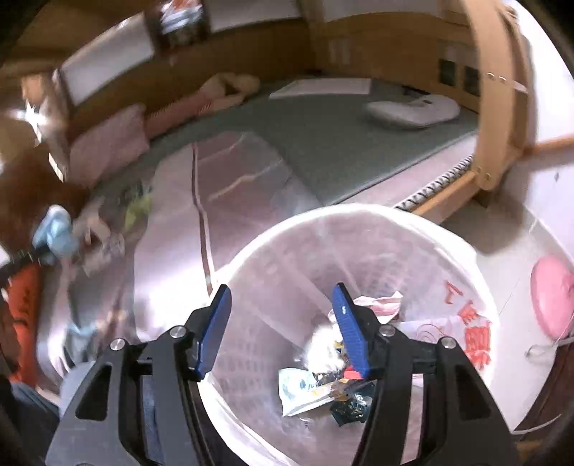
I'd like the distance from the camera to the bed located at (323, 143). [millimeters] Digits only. 509
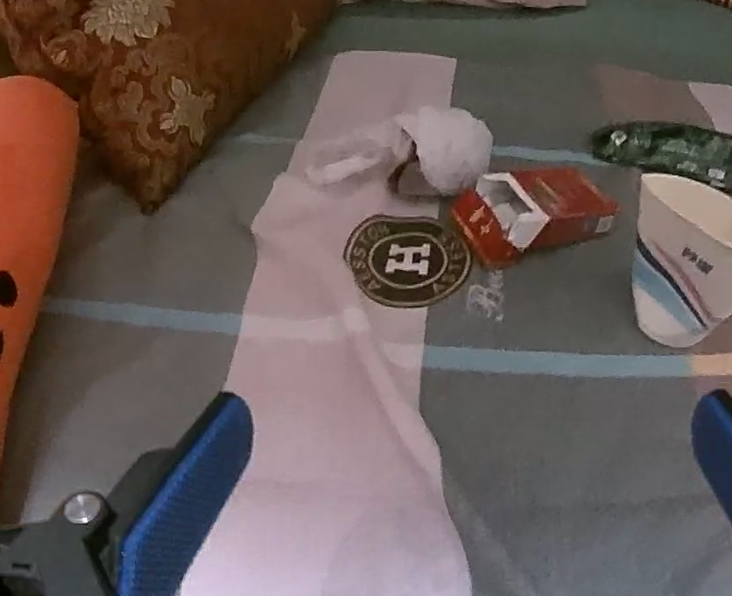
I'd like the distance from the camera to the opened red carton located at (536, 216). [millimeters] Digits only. 316
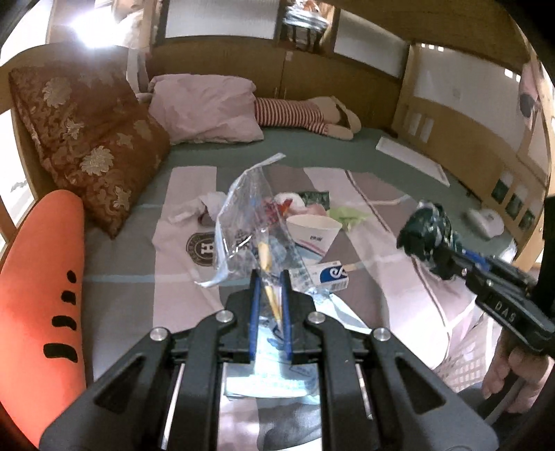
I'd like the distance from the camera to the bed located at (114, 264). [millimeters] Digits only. 308
